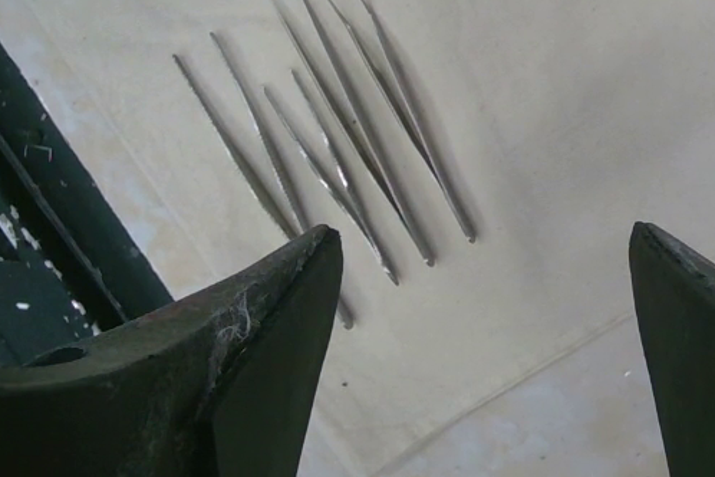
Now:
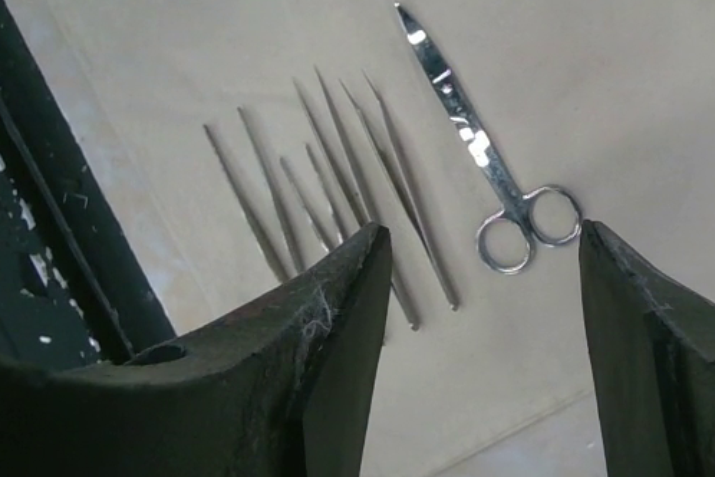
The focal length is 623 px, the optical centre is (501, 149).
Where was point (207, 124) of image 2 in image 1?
[177, 54]
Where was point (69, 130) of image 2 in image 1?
[20, 72]
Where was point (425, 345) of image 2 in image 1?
[442, 281]
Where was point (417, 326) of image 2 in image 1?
[432, 262]
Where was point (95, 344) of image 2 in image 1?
[79, 306]
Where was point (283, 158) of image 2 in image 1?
[267, 87]
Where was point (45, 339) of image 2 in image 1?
[23, 306]
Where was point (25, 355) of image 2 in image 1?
[1, 325]
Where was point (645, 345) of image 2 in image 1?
on the gripper
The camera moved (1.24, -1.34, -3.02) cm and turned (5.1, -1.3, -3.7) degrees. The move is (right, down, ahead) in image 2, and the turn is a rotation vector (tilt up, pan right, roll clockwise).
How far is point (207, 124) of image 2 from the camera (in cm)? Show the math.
Match in image 1: (177, 54)
Lens distortion: small
Corrected for the turn = (177, 54) rotated by (-5.1, 1.3, 3.7) degrees = (203, 91)
Disparity in y = 91 - 124 = -33 px
Pixels from centre = 91 - 149 = -58 px
Depth = (focal length · move down - pixels from centre · move ahead) / disparity = (623 · (-1.34) - (-58) · (-3.02)) / (-33) = (-834.82 - 175.16) / (-33) = -1009.98 / (-33) = 30.6 cm
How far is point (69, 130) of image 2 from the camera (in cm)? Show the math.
Match in image 1: (20, 72)
Lens distortion: too large to triangulate
Estimated depth ≈ 31.6 cm
